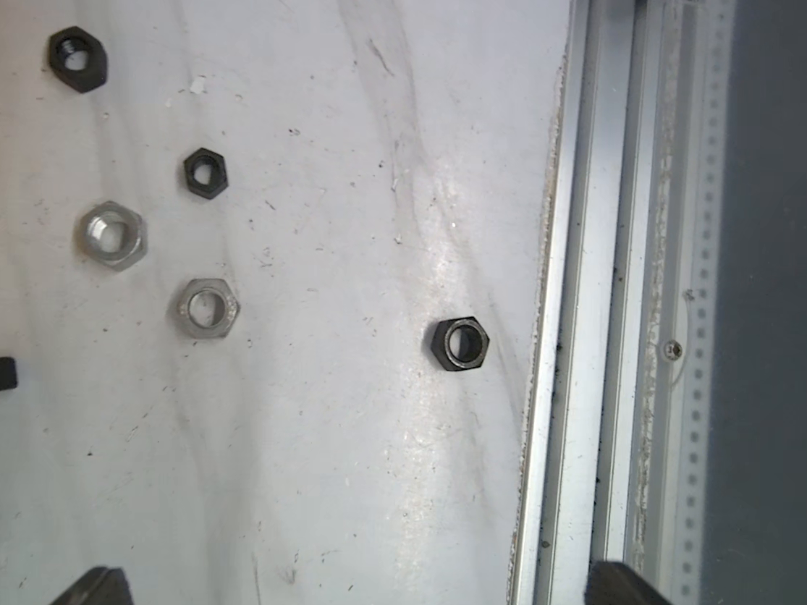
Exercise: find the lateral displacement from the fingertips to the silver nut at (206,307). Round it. 2 inches left.
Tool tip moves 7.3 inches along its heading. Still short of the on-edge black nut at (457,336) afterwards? No.
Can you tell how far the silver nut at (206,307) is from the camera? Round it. Around 9 inches.
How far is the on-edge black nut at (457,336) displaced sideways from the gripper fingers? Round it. 2 inches right.
